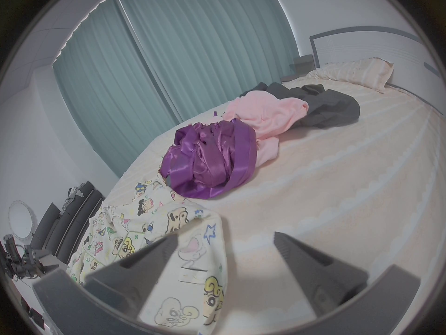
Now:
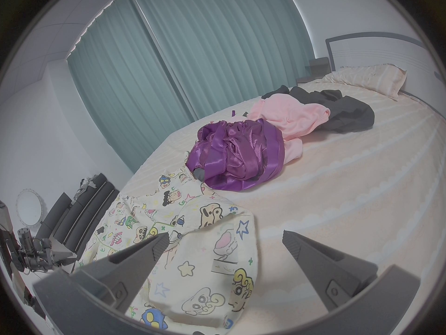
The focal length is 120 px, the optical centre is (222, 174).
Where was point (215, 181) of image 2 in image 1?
[185, 188]
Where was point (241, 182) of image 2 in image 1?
[209, 189]
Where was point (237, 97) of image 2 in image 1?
[221, 98]
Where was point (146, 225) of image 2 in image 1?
[121, 235]
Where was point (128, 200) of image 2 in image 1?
[109, 210]
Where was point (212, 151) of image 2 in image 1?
[182, 156]
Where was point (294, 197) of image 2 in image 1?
[266, 205]
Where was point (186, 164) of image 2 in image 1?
[159, 170]
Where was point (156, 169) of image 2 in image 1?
[136, 176]
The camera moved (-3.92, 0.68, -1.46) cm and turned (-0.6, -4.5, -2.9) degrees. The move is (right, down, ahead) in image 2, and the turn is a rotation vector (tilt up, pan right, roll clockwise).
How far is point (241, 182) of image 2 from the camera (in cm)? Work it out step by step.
Same point in image 1: (209, 189)
Lens distortion: small
Corrected for the turn = (209, 189) rotated by (0.6, 4.5, 2.9) degrees = (218, 187)
Disparity in x = 218 - 241 = -23 px
Pixels from centre = 218 - 222 = -4 px
Depth = (focal length · move right - pixels from centre · move ahead) / disparity = (120 · (-3.92) - (-4) · (-1.46)) / (-23) = (-470.4 - 5.84) / (-23) = -476.24 / (-23) = 20.7 cm
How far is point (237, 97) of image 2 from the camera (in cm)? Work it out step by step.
Same point in image 1: (221, 98)
Lens distortion: too large to triangulate
Depth ≈ 125.6 cm
